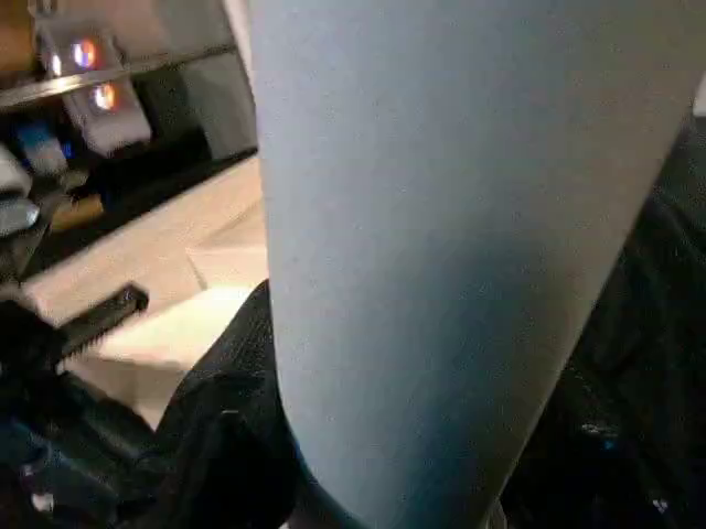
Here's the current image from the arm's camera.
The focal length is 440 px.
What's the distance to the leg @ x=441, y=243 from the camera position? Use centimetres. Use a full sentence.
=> From where the picture was taken, the leg @ x=441, y=243 is about 4.7 centimetres away.
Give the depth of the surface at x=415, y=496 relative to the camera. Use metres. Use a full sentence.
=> The z-distance from the camera to the surface at x=415, y=496 is 0.067 metres.
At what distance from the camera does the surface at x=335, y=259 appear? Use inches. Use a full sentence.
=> The distance between the lens and the surface at x=335, y=259 is 2.0 inches.
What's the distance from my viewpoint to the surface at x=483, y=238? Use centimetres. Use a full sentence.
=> In camera coordinates, the surface at x=483, y=238 has a depth of 4.7 centimetres.
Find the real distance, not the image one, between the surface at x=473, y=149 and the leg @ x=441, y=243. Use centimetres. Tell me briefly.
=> Straight-line distance, the surface at x=473, y=149 to the leg @ x=441, y=243: 1.0 centimetres.
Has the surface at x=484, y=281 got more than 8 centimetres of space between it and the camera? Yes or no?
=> No.
